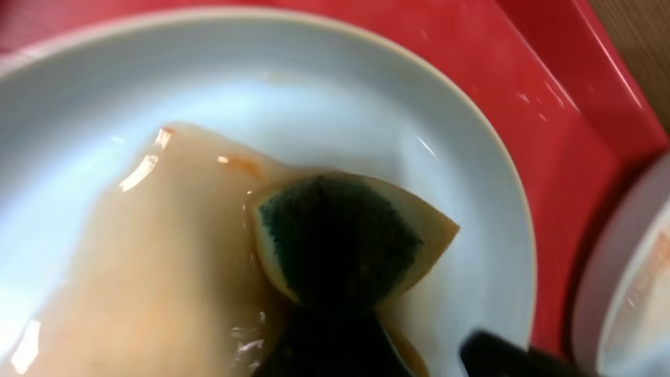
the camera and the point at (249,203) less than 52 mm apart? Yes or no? no
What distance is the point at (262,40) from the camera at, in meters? 0.085 m
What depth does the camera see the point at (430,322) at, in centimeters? 12.5 cm
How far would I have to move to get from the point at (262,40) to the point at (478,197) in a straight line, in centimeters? 8.7 cm
